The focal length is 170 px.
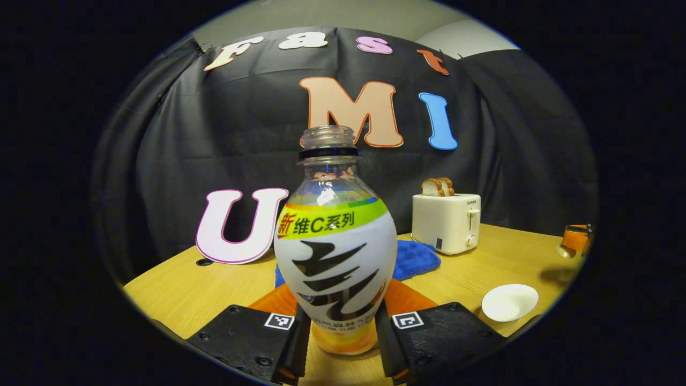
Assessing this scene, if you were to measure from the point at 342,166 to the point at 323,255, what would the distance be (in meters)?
0.052

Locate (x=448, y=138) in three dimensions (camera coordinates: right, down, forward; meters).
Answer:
(0.533, -0.331, 0.711)

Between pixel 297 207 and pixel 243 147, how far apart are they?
0.696m

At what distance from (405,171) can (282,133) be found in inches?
21.65

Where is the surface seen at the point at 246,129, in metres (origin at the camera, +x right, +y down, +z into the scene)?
(-0.413, -0.315, 0.589)

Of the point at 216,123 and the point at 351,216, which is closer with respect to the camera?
the point at 351,216

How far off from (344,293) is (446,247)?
43.8cm

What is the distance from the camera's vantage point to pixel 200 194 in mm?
566

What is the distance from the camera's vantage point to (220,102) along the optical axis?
0.538 metres

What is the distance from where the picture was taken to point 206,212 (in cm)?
53.1

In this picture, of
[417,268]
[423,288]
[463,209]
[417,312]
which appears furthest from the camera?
[463,209]

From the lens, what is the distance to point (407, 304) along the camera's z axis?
83 millimetres

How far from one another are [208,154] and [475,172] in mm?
1341

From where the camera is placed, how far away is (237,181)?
624 millimetres

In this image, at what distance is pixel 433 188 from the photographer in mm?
510

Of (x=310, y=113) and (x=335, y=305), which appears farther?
(x=310, y=113)

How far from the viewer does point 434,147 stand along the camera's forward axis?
2.327ft

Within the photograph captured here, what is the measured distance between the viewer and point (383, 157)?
68.1 cm

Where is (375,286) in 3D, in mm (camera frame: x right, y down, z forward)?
(17, 54, 78)

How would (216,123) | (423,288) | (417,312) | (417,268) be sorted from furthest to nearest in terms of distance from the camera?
(216,123)
(417,268)
(423,288)
(417,312)

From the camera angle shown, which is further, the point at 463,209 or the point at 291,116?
the point at 291,116

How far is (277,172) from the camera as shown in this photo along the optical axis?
0.643 meters

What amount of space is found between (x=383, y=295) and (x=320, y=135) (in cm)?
11.1
